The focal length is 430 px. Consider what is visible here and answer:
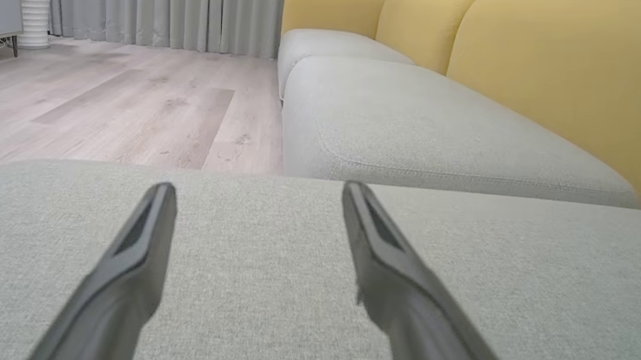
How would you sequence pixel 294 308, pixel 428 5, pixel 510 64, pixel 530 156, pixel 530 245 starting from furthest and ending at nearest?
pixel 428 5 → pixel 510 64 → pixel 530 156 → pixel 530 245 → pixel 294 308

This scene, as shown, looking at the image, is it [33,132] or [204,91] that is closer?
[33,132]

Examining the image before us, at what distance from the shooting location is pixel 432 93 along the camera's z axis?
3.604ft

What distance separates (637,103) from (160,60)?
276.9cm

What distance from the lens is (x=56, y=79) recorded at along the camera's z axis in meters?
2.079

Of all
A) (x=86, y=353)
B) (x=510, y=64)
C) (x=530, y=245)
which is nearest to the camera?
(x=86, y=353)

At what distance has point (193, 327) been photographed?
247 millimetres

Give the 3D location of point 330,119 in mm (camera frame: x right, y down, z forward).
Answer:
(18, -119, 838)

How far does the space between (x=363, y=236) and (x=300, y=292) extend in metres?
0.206

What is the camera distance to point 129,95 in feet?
6.545

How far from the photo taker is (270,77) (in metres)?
2.786

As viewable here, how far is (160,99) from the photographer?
198.6 cm

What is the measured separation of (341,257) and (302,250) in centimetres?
3.1

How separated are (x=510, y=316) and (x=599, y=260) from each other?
0.148m

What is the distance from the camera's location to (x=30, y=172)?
0.411m

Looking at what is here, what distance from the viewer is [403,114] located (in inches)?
33.69

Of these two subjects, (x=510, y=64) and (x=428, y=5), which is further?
(x=428, y=5)

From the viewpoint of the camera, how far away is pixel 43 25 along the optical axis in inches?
105.06

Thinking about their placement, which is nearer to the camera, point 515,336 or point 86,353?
point 86,353

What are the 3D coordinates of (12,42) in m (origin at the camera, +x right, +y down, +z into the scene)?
(-1.962, -0.885, 2.405)

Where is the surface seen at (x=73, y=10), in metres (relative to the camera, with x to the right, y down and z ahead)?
(-2.065, -1.428, 3.235)

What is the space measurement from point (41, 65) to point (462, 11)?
2265 mm

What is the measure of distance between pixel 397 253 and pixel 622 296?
340 mm
